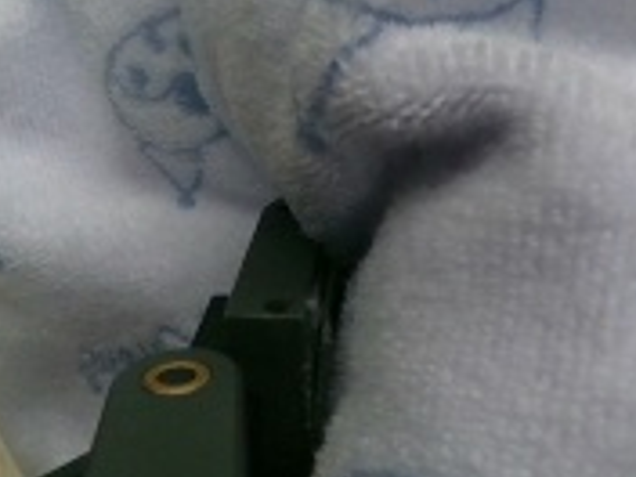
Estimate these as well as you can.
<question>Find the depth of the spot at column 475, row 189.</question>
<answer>7.0 cm.</answer>
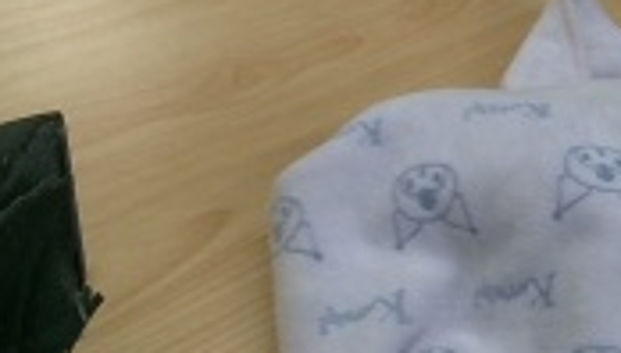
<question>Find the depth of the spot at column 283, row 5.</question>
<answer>35.9 cm.</answer>
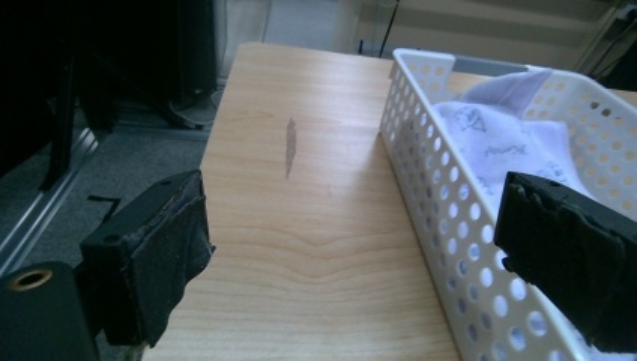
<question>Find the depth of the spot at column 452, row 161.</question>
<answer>19.6 cm.</answer>
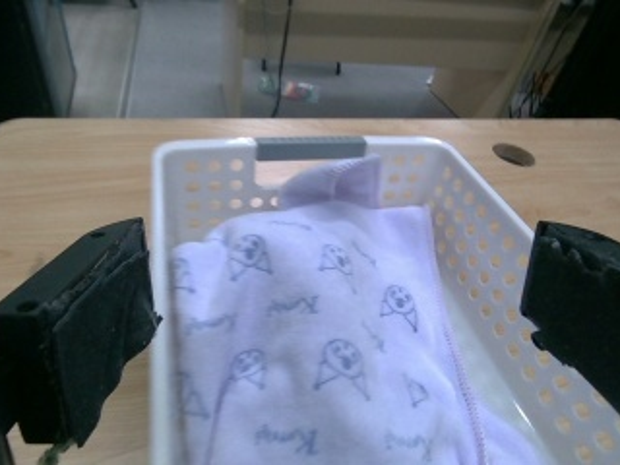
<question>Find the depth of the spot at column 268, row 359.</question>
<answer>19.7 cm.</answer>
